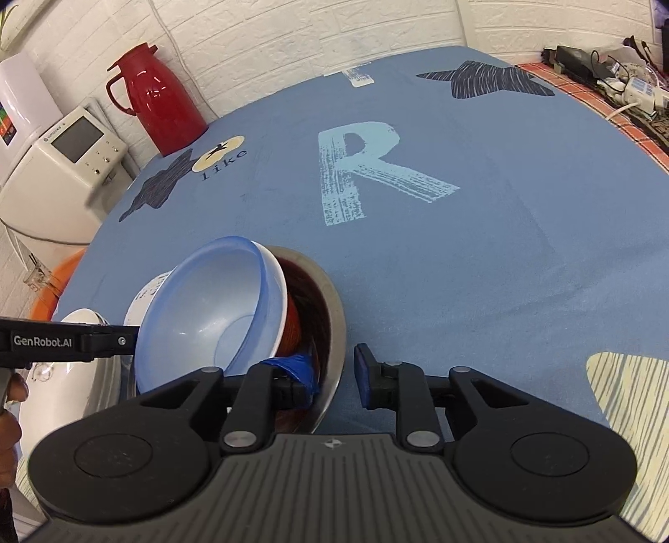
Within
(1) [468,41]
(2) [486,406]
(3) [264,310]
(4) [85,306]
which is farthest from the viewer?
(1) [468,41]

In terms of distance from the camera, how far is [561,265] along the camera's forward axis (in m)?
0.16

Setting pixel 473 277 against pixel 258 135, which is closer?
pixel 473 277

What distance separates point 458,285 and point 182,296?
0.17m

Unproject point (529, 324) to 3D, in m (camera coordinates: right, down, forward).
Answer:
(0.111, 0.030, 0.151)

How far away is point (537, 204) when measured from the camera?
0.20 meters

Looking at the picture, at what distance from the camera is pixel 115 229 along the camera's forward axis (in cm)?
46.9

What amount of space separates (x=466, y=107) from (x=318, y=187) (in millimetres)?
221

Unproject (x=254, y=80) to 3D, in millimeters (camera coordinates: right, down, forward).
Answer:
(-197, -470, 644)

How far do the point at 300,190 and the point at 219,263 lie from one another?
17.3cm

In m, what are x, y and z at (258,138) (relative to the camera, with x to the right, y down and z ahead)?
(-0.124, -0.219, 0.466)

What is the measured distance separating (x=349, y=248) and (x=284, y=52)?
632mm

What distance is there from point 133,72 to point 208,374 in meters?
0.76

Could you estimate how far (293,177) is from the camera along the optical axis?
333mm

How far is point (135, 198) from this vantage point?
531 millimetres

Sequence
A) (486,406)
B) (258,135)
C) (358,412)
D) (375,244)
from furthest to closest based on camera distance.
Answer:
(258,135)
(375,244)
(358,412)
(486,406)

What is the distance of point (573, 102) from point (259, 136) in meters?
0.48

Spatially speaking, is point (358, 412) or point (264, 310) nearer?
point (264, 310)

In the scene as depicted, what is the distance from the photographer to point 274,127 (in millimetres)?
477

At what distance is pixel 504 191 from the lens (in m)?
0.22

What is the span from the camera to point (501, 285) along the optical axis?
17.3 cm

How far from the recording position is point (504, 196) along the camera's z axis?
0.710ft

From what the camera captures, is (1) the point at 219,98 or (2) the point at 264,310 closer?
(2) the point at 264,310
